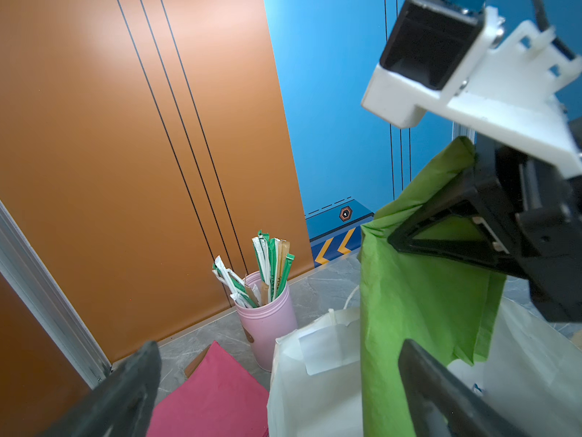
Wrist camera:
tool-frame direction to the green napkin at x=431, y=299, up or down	Down
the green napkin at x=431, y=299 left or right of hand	Right
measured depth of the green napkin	7.3 in
